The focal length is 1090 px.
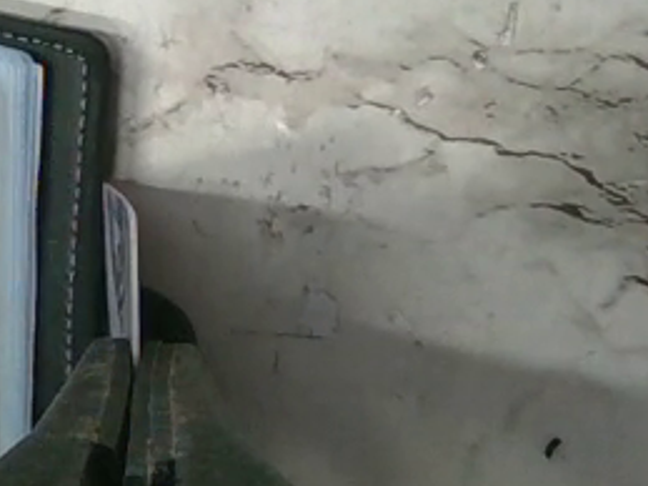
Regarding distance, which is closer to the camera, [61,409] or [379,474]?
[61,409]

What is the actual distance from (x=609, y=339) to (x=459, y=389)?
0.92 inches

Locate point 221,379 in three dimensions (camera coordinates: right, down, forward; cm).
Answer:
(-1.7, 2.3, 18.0)

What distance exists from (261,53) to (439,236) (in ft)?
0.123

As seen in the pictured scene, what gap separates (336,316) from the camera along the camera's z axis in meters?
0.167

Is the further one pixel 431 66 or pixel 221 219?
pixel 221 219

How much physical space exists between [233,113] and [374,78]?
25 mm

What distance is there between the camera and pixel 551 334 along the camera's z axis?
0.151 m

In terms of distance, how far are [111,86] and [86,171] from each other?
0.015 metres

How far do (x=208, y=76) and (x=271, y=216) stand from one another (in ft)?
0.078

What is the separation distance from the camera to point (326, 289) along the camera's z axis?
0.546 ft

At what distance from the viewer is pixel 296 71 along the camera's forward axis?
6.28 inches

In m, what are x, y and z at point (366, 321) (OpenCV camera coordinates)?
(0.006, 0.012, 0.164)

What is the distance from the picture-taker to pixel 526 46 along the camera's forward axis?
0.468 ft

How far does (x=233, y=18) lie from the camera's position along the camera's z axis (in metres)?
0.162

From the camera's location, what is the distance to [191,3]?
0.165 metres

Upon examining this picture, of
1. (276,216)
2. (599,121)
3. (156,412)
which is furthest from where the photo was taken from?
(276,216)

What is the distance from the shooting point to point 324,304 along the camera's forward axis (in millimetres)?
167

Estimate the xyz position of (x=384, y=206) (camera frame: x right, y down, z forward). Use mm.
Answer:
(8, -5, 158)

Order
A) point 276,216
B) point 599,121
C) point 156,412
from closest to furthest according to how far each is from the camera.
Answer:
point 156,412
point 599,121
point 276,216

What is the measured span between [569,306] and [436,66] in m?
0.037

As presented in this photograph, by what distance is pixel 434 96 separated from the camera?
0.493ft

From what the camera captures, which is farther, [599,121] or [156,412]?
[599,121]
